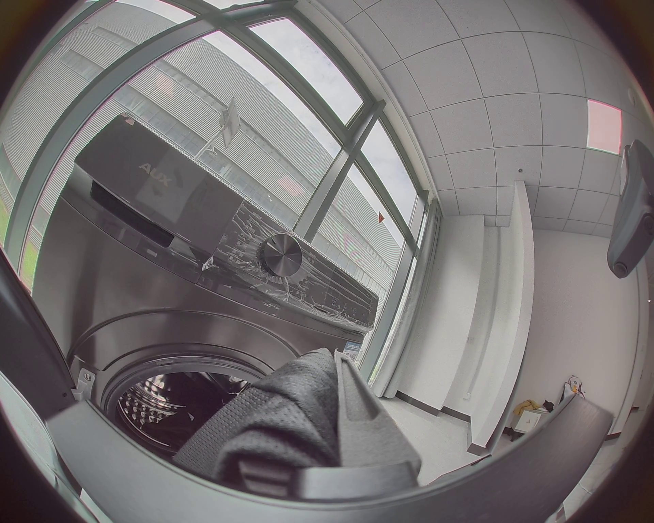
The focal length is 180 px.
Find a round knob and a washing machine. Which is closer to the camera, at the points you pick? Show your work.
Round knob: at (282, 256), depth ~ 23.0 cm
Washing machine: at (171, 292), depth ~ 15.7 cm
Compare the depths: 15.7 < 23.0
Answer: washing machine
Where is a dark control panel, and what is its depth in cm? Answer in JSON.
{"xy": [203, 212], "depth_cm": 17.1}
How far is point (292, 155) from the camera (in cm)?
110.1
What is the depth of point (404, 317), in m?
1.983
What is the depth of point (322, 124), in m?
1.198
